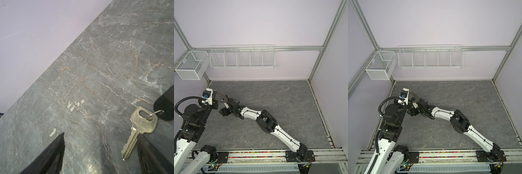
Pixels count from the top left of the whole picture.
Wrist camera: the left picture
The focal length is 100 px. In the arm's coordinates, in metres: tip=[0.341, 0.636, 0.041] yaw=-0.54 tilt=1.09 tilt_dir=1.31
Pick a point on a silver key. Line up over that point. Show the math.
Silver key: at (143, 121)
Spot straight below the gripper: (109, 140)
Offset right in the picture ≈ 0.040 m
Offset up in the picture ≈ 0.015 m
Picture right, in the arm's axes = (cos(yaw), sin(yaw)) = (cos(-0.54), sin(-0.54)) = (0.858, -0.514)
Picture up, in the arm's axes = (-sin(yaw), cos(yaw)) = (0.514, 0.858)
Move = offset right * picture right + offset up * picture up = 0.040 * (0.858, -0.514) + 0.015 * (0.514, 0.858) = (0.042, -0.008) m
Target = tip + move = (0.341, 0.636) + (0.042, -0.008) = (0.383, 0.628) m
Distance to move = sqrt(0.042^2 + (-0.008)^2) = 0.043 m
Already lined up (within 0.02 m)? 0.043 >= 0.02, so no
